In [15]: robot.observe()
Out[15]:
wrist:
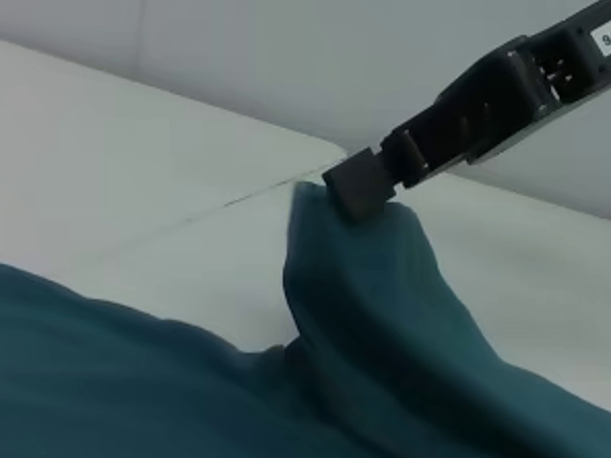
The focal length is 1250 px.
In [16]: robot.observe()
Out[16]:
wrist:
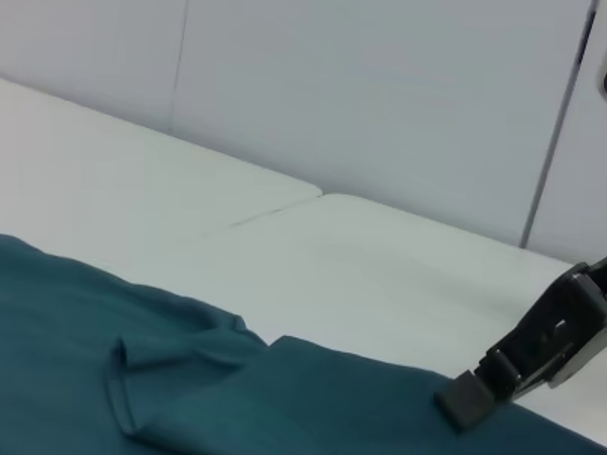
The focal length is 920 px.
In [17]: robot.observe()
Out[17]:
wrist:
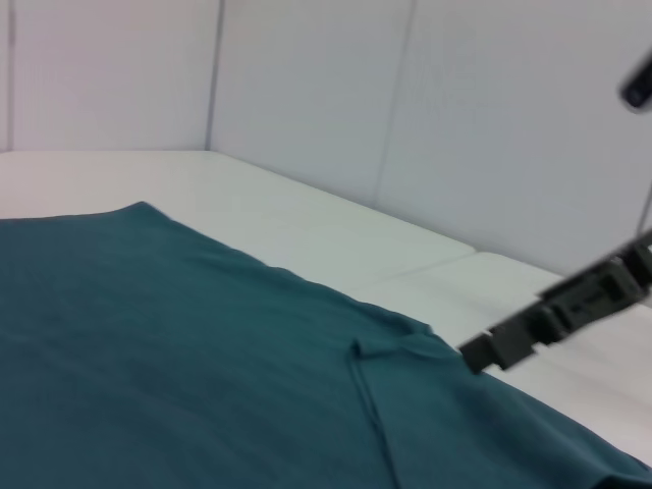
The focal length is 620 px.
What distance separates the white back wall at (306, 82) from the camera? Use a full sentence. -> The white back wall at (306, 82) lies at roughly 1.06 meters from the camera.
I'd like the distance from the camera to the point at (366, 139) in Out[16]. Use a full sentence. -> The point at (366, 139) in Out[16] appears at a camera distance of 0.88 meters.
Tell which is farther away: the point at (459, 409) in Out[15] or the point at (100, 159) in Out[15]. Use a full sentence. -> Between the point at (459, 409) in Out[15] and the point at (100, 159) in Out[15], the greater distance from the camera belongs to the point at (100, 159) in Out[15].
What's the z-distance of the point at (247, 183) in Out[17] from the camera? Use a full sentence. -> The camera is separated from the point at (247, 183) in Out[17] by 1.01 meters.
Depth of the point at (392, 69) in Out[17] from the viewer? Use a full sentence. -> The distance from the camera to the point at (392, 69) in Out[17] is 0.96 meters.
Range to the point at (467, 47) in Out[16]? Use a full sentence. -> The camera is separated from the point at (467, 47) in Out[16] by 0.82 meters.
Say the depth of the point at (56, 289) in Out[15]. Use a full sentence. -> The depth of the point at (56, 289) in Out[15] is 0.55 meters.
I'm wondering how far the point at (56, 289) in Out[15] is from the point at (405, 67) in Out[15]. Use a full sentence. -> Measured point to point, the point at (405, 67) in Out[15] and the point at (56, 289) in Out[15] are 0.39 meters apart.
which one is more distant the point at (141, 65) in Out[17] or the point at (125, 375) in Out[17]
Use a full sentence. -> Given the point at (141, 65) in Out[17] and the point at (125, 375) in Out[17], the farther one from the lens is the point at (141, 65) in Out[17].
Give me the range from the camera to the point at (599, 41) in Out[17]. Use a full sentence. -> The point at (599, 41) in Out[17] sits 0.78 meters from the camera.
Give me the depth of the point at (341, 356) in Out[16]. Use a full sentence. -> The estimated depth of the point at (341, 356) in Out[16] from the camera is 0.48 meters.
